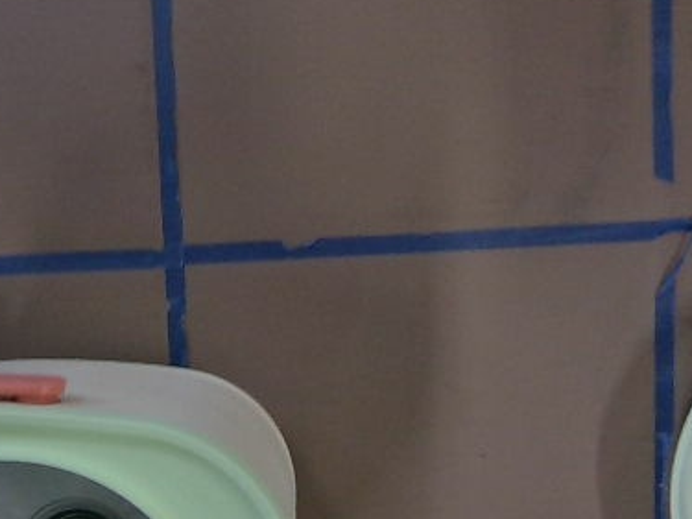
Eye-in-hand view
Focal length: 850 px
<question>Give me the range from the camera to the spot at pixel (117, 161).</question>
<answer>16.6 inches</answer>
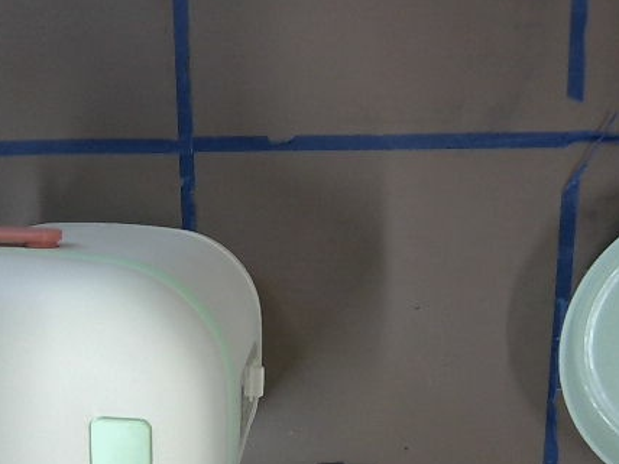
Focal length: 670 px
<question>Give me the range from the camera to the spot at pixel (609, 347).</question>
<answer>16.8 inches</answer>
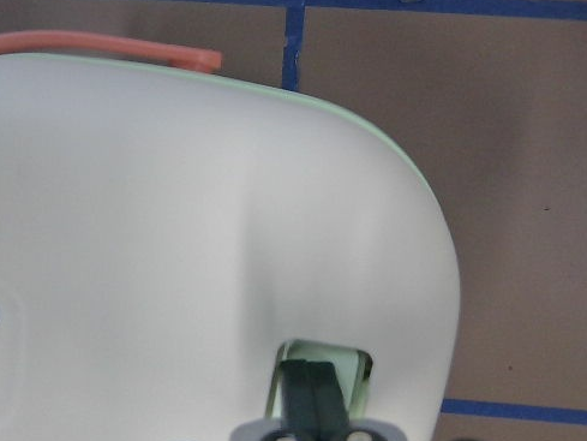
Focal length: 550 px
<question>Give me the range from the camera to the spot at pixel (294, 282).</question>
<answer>7.1 inches</answer>
